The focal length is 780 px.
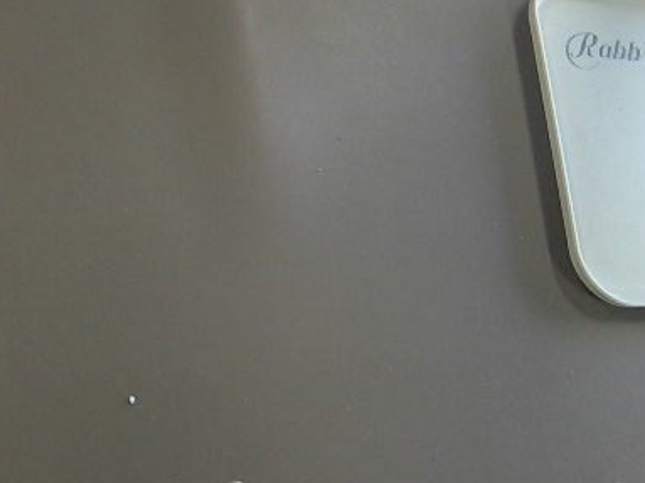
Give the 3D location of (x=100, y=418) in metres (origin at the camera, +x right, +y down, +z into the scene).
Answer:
(-0.102, 0.082, 0.357)

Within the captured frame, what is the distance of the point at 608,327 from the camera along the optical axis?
0.467m

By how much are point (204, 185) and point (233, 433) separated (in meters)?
0.126

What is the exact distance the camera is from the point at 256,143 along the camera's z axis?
422mm

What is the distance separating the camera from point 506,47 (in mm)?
499

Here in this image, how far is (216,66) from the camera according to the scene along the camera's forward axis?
42.7 centimetres

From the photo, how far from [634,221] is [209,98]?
0.269 metres

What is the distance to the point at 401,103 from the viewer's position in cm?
46.1

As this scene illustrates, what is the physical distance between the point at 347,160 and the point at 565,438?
0.627ft

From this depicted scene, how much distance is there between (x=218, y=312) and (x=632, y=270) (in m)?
0.253

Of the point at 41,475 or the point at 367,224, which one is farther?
the point at 367,224

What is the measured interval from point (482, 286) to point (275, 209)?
0.411 ft

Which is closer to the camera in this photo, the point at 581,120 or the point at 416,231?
the point at 416,231

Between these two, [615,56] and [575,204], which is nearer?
[575,204]

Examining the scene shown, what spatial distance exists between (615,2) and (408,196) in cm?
22.1

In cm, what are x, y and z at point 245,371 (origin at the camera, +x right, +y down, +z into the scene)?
(-3.8, 6.4, 38.6)

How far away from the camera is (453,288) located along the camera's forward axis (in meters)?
0.439

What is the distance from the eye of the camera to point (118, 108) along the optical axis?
0.401 m

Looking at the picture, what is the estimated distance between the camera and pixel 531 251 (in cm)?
46.3

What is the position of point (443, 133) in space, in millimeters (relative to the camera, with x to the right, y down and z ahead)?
(71, -63, 465)

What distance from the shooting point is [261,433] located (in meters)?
0.381

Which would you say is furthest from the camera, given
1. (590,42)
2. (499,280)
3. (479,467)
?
(590,42)

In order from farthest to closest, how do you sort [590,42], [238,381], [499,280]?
1. [590,42]
2. [499,280]
3. [238,381]
